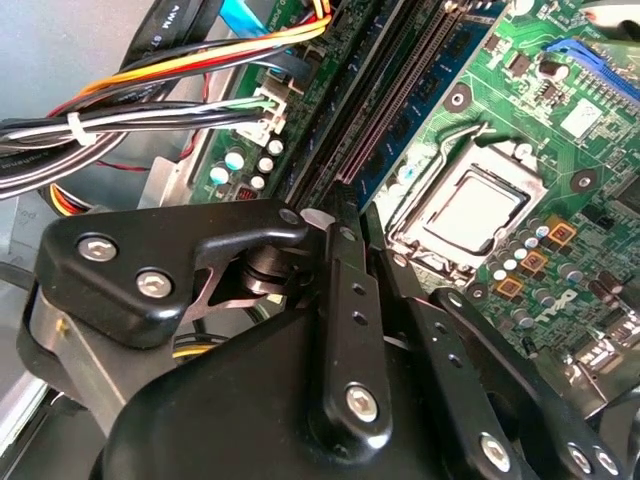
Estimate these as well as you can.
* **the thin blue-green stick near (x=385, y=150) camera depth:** 6.2 inches.
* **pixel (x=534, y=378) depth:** 3.9 inches.
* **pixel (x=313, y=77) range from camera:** 6.0 inches.
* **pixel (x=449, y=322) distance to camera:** 4.0 inches.
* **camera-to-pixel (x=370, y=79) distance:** 5.9 inches.
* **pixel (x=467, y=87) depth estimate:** 6.3 inches.
